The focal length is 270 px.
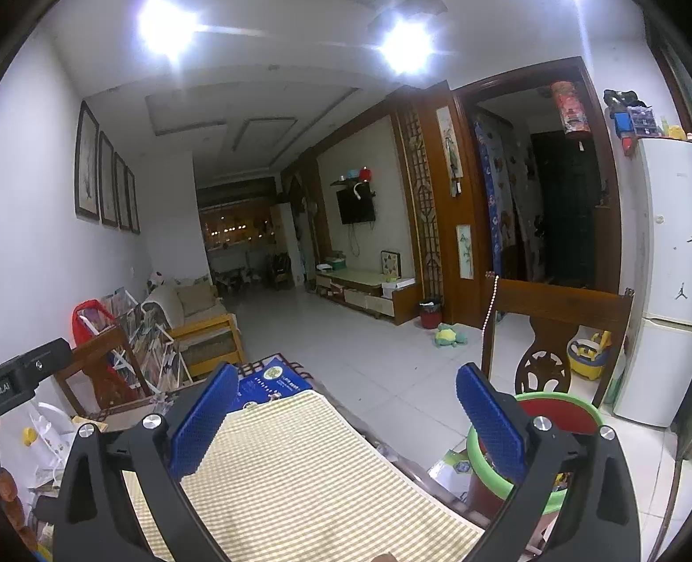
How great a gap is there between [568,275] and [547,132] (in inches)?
81.04

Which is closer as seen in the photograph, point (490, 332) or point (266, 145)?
point (490, 332)

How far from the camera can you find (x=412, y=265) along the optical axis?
293.1cm

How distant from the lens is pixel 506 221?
2400mm

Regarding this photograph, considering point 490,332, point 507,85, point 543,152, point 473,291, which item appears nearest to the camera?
point 490,332

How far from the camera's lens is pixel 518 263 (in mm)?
2636

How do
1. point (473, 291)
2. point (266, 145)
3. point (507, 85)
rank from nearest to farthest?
point (507, 85) < point (473, 291) < point (266, 145)

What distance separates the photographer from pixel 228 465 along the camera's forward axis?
387 millimetres

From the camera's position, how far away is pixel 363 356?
2.25m

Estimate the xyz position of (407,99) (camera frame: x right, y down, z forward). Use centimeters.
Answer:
(61.7, -183.6, 223.8)

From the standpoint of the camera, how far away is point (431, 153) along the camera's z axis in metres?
2.24

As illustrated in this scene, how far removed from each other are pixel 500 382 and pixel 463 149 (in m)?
1.86

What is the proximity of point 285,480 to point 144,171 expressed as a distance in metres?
3.72

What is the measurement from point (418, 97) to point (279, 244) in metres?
4.08

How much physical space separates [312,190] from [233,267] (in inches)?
101.17

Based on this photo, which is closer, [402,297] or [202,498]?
[202,498]

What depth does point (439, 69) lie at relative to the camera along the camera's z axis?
172.4 cm

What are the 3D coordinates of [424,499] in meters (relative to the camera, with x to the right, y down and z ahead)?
(0.112, 0.312, 0.282)

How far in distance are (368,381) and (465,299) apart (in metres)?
1.21

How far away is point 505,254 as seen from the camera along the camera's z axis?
2.40m

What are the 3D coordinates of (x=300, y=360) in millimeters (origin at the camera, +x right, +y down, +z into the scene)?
(-414, 712, 2347)

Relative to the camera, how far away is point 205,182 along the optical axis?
180.43 inches

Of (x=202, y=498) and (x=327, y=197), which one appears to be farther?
(x=327, y=197)
